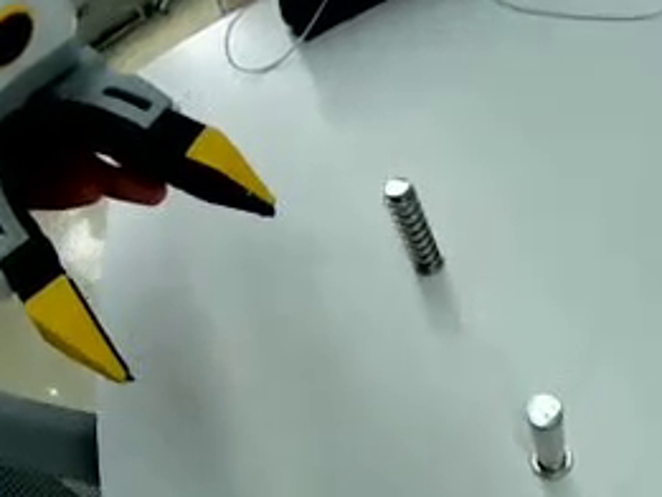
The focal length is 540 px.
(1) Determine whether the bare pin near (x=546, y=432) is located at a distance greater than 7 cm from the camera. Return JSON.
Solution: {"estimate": true}
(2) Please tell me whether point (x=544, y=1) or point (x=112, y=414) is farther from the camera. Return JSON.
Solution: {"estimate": "point (x=544, y=1)"}
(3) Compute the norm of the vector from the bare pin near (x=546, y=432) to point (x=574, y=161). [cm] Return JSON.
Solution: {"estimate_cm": 18.9}
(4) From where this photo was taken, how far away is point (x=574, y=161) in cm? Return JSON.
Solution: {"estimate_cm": 28.5}
